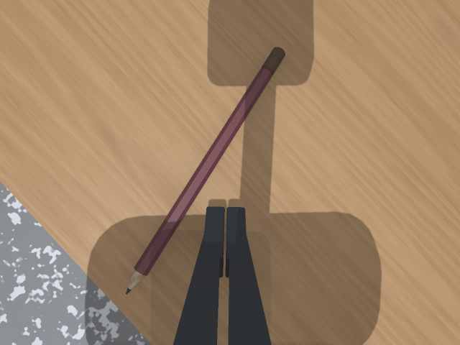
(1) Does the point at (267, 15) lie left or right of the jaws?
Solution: right
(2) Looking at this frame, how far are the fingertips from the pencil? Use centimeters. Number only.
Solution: 2.5
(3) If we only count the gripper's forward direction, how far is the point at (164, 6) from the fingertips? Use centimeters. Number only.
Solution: 7.1
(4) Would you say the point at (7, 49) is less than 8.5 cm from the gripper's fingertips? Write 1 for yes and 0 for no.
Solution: 0
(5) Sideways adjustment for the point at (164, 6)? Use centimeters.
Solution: left 3.3
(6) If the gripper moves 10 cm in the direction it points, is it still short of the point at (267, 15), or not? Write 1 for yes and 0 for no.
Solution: 0
